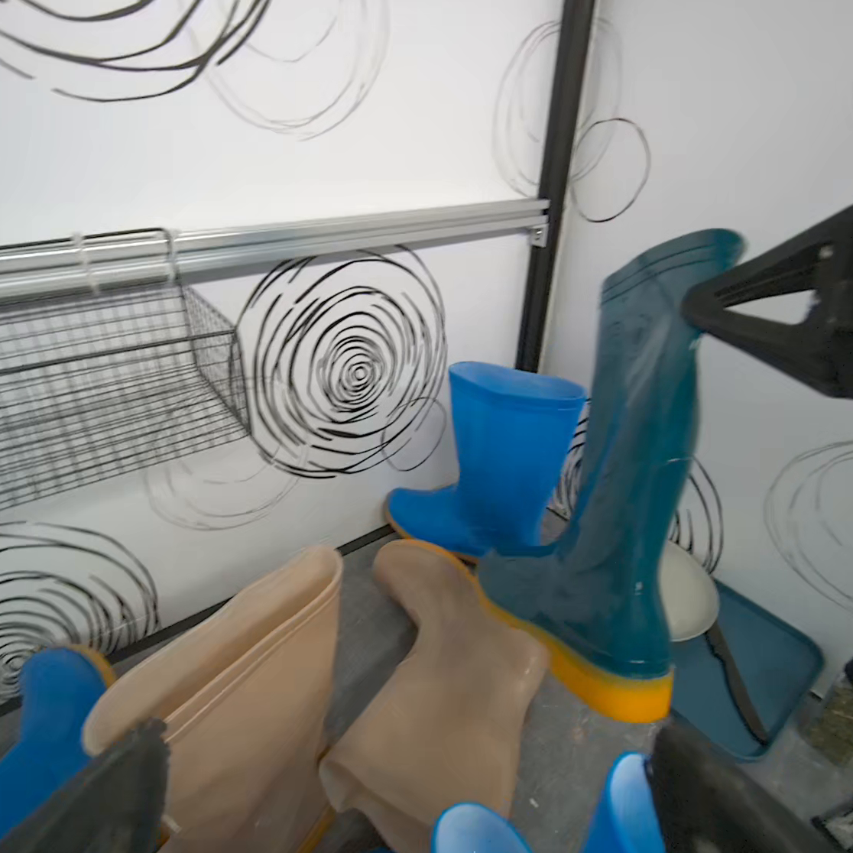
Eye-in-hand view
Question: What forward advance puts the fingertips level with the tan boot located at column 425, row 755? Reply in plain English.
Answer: 21.4 cm in the pointing direction.

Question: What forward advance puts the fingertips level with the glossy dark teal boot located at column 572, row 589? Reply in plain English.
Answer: 18.9 cm in the pointing direction.

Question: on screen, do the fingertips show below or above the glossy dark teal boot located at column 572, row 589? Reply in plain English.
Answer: In the image, the fingertips are below the glossy dark teal boot located at column 572, row 589.

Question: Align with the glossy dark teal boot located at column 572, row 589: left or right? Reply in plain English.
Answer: It's right for the glossy dark teal boot located at column 572, row 589.

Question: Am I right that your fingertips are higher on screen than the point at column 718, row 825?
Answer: Yes.

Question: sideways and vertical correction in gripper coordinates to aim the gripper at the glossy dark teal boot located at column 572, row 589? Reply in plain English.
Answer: The sideways and vertical offset from the gripper's axis to the glossy dark teal boot located at column 572, row 589 is 10.1 cm right and 13.3 cm down.

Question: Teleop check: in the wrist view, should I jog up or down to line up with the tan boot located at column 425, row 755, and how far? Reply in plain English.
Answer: 32.4 cm down relative to the gripper axis.

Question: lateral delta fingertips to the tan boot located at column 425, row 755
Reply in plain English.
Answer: Around 1.1 cm right.

